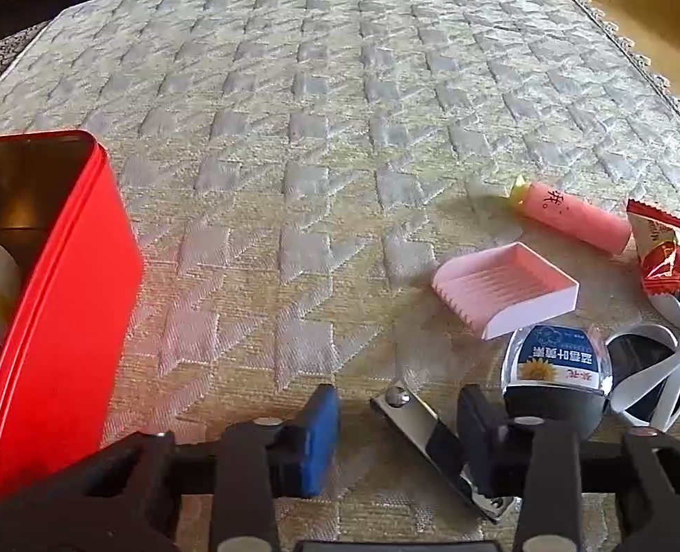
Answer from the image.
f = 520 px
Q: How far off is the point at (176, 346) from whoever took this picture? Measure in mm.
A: It's roughly 187 millimetres from the lens.
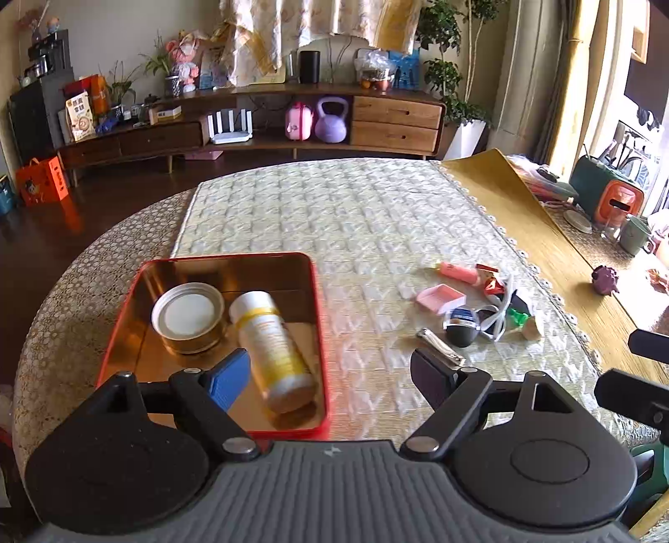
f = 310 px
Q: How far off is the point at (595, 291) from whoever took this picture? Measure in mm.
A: It's roughly 389 millimetres from the lens.
